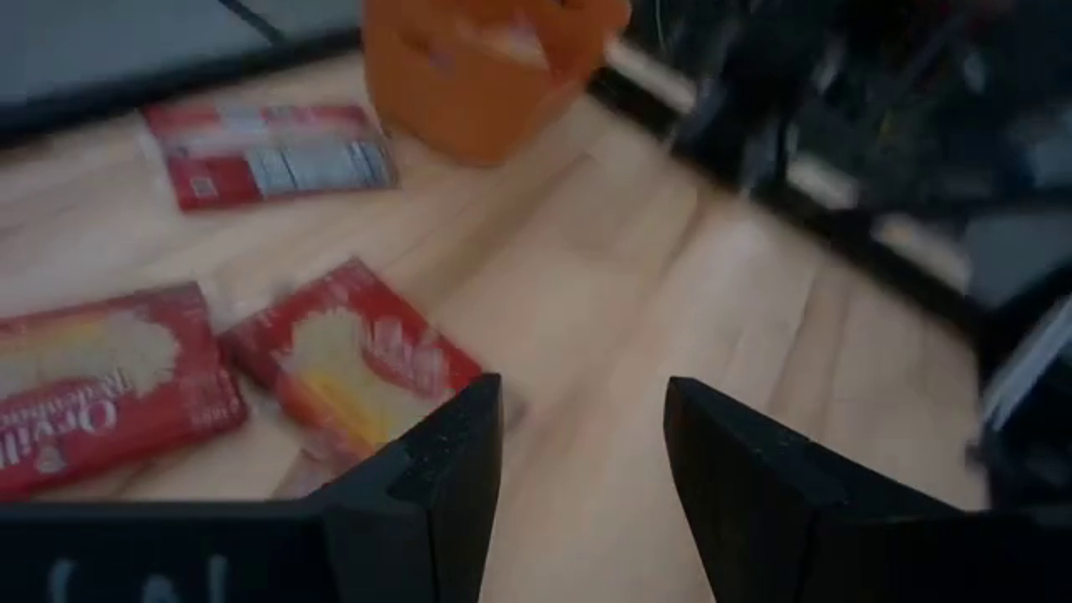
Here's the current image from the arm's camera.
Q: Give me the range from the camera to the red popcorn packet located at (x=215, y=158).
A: ~387 mm
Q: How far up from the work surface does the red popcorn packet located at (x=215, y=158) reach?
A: ~16 mm
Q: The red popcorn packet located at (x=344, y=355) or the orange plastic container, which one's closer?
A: the red popcorn packet
